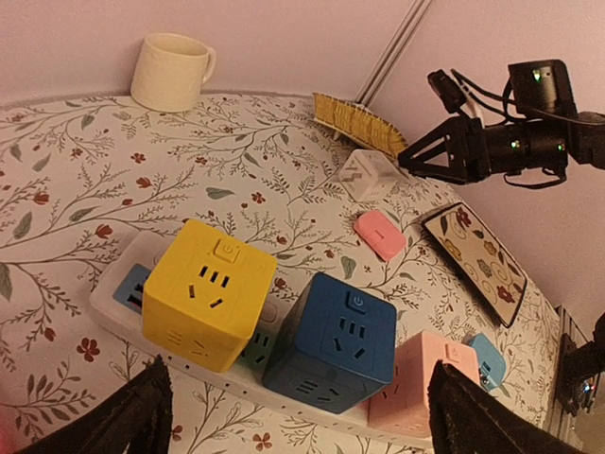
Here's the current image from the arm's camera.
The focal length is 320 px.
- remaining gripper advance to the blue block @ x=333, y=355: 2 inches
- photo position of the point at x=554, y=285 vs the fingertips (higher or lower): Higher
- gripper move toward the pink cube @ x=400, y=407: Right: 3 inches, down: 4 inches and forward: 2 inches
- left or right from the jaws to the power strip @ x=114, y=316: Left
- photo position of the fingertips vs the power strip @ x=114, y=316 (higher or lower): Lower
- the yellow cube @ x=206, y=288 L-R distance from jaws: Left: 2 inches
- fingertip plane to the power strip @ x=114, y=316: 3 inches
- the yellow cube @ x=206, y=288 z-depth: 6 inches
